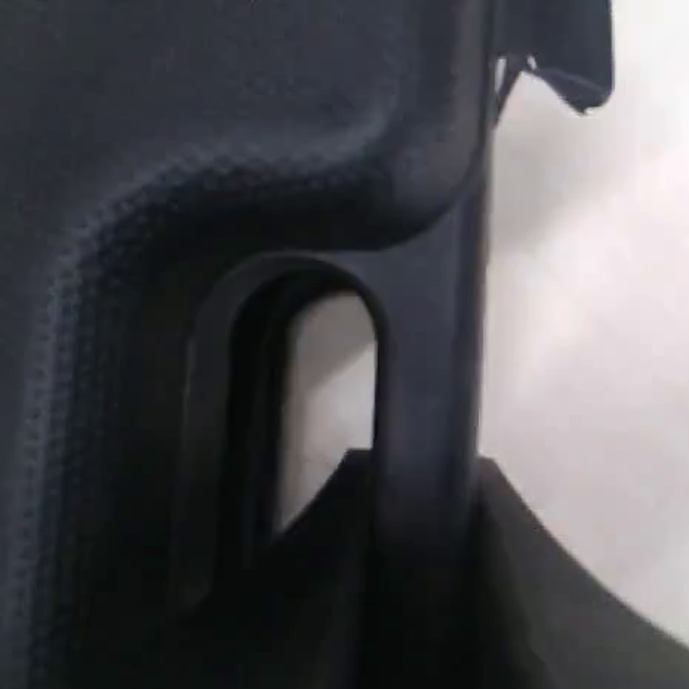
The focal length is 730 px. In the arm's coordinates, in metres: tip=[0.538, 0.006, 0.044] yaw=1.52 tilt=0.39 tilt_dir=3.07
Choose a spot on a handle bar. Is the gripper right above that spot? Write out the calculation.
Handle bar: at (431, 341)
Spot straight below the gripper: (411, 531)
Gap right in the image ≈ 0.001 m
Gap up in the image ≈ 0.031 m
Image right, in the arm's axes = (cos(yaw), sin(yaw)) = (cos(1.52), sin(1.52)) = (0.051, 0.999)
Image up, in the arm's axes = (-sin(yaw), cos(yaw)) = (-0.999, 0.051)
Move = gap right · image right + gap up · image up = 0.001 · (0.051, 0.999) + 0.031 · (-0.999, 0.051) = (-0.031, 0.003) m
Goal = tip + move = (0.538, 0.006) + (-0.031, 0.003) = (0.507, 0.009) m
Length of the move = √((-0.031)² + 0.003²) = 0.031 m
Lined up (within 0.02 m)? 0.031 ≥ 0.02, so no
